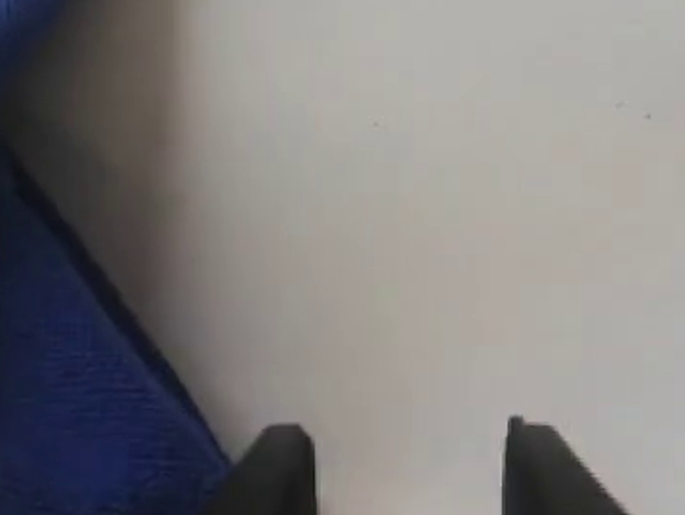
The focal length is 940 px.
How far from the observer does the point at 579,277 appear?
0.157 m

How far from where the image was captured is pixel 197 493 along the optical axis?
0.501 ft

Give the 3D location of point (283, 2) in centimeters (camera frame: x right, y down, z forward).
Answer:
(-1.0, -4.5, 16.5)

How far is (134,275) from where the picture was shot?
0.165 metres

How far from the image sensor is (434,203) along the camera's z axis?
16.0cm

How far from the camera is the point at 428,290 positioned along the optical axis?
159 millimetres

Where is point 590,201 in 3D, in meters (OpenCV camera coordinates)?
(0.042, -0.010, 0.158)

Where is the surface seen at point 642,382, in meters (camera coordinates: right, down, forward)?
(0.050, 0.021, 0.155)

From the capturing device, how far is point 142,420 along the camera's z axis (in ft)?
0.502

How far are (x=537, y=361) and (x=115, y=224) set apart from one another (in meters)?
0.076

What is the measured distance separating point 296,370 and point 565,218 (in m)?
0.053

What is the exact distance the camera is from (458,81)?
16.1 cm

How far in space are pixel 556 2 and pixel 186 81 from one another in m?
0.066

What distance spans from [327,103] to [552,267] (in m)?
0.048

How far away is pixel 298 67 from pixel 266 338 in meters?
0.047

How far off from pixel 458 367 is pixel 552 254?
0.025 metres

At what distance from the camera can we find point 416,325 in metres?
0.159

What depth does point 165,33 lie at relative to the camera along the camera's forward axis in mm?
167
